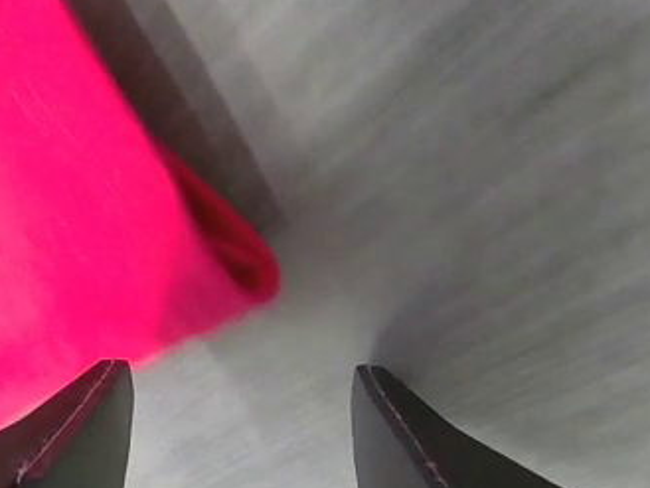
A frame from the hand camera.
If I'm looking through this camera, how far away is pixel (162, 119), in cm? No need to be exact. 16 centimeters
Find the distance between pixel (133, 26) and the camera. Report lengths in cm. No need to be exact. 15 centimeters
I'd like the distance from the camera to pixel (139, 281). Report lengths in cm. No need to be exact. 16 centimeters
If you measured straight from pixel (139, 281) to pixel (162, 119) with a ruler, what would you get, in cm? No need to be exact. 3 centimeters
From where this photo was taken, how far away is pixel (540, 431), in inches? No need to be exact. 5 inches
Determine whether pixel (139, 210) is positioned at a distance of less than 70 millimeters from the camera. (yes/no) No
